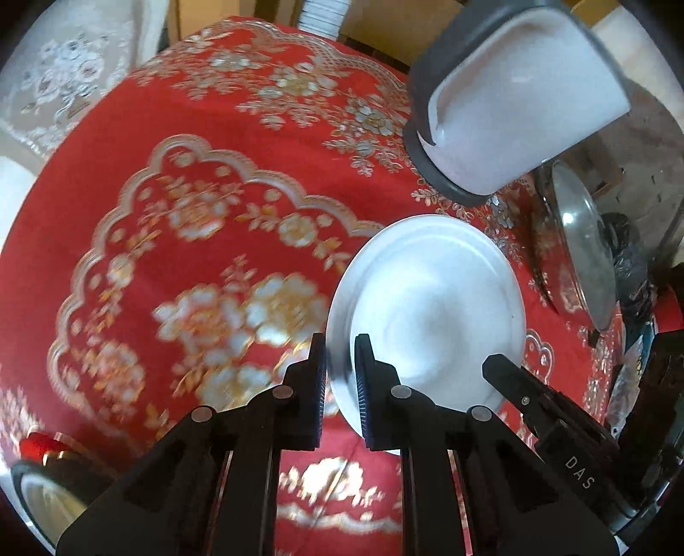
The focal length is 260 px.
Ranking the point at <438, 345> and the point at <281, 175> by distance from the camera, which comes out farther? It would be the point at <281, 175>.
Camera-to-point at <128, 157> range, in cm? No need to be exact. Somewhere near 17 centimeters.
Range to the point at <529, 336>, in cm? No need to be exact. It's 27 centimeters away.
